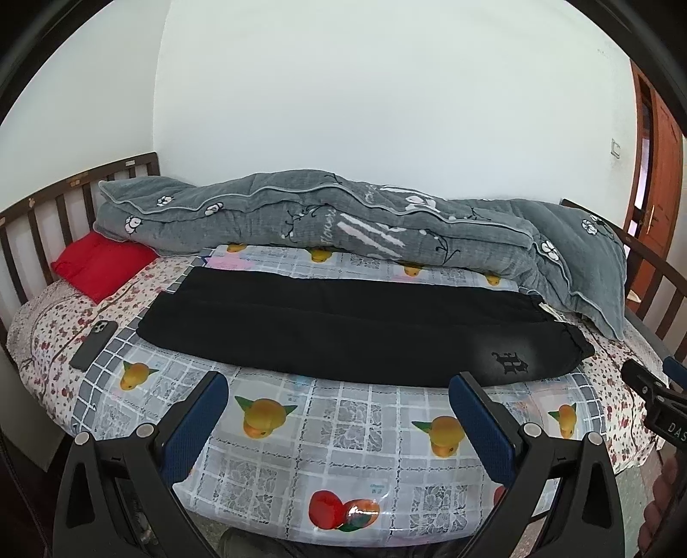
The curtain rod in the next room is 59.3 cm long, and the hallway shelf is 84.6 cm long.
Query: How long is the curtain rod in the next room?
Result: The curtain rod in the next room is 59.3 cm long.
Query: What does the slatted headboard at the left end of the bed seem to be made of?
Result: It seems to be made of dark wood.
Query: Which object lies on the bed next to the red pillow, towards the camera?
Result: A dark mobile phone
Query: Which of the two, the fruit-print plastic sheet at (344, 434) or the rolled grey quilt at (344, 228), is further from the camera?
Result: rolled grey quilt
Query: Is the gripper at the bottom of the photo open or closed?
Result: The gripper is open.
